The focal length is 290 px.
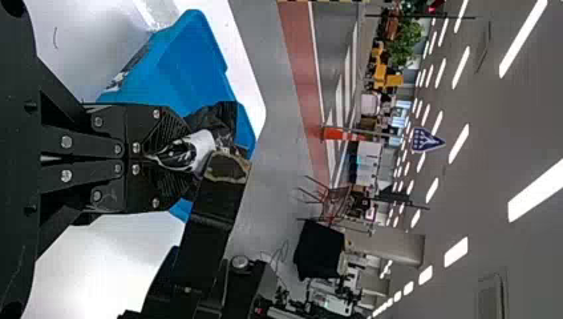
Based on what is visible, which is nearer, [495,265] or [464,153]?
[495,265]

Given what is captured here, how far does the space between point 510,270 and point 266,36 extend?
3.648m

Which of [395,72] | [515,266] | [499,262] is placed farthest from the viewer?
[395,72]

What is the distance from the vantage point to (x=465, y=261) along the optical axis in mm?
4452

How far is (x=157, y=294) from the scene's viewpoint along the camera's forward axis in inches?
7.75

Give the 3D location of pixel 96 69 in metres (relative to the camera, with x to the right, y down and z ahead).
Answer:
(-0.225, -0.107, 0.345)

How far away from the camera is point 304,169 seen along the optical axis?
459.8 cm

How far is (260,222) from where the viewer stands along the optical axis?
127.71 inches

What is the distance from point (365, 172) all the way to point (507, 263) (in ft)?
19.830

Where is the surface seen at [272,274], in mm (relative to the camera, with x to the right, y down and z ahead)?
(-82, 1054, 2602)

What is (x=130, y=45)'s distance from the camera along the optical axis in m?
0.383

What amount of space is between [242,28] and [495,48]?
4775 millimetres

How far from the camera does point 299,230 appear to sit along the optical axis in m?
4.887

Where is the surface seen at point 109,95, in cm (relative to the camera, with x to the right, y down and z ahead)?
(-20.1, -7.4, 33.3)

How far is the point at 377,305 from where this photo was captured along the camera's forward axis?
767.5cm

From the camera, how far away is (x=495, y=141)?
4.171 m

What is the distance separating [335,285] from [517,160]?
4131 mm

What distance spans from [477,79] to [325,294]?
5.232 m

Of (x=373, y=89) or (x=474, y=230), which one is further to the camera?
(x=373, y=89)

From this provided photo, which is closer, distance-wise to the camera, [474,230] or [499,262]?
[499,262]

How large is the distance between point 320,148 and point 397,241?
370.4 centimetres

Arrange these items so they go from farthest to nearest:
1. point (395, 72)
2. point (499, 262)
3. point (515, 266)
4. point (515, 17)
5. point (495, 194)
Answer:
point (395, 72) → point (515, 17) → point (495, 194) → point (499, 262) → point (515, 266)

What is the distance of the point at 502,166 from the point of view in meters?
3.835
